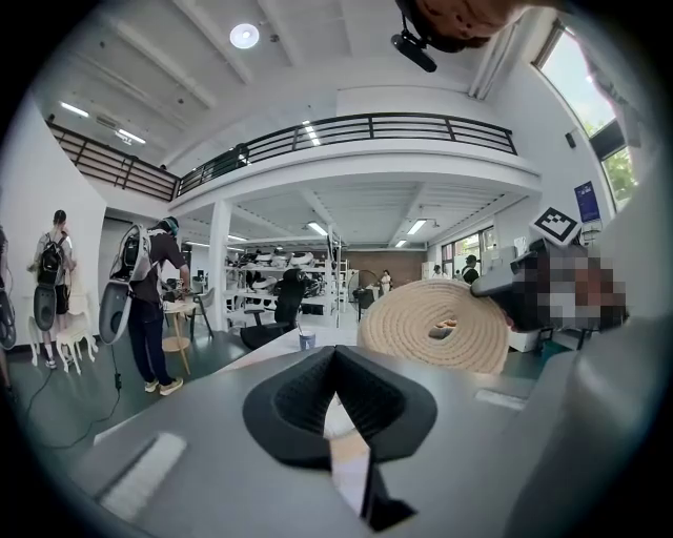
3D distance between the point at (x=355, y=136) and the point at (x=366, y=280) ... 495 cm
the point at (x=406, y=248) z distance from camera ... 570 cm
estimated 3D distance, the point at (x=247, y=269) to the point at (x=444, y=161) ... 315 cm
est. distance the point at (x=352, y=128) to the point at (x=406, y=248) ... 461 cm
